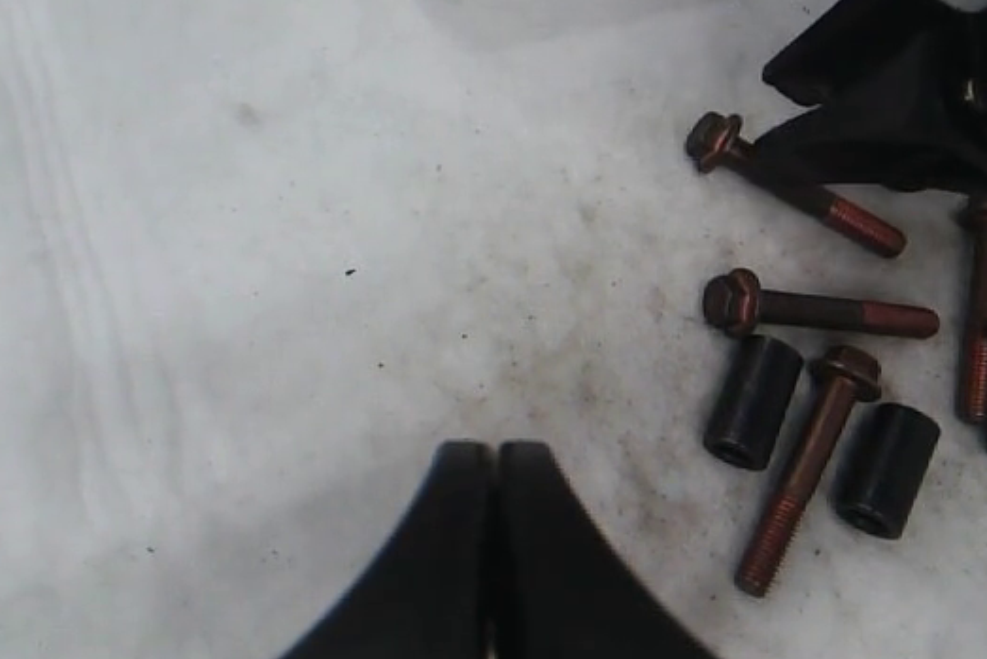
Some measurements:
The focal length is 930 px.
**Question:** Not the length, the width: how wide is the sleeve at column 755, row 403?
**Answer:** 18 mm.

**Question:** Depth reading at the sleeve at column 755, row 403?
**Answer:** 253 mm.

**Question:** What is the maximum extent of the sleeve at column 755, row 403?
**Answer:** 36 mm.

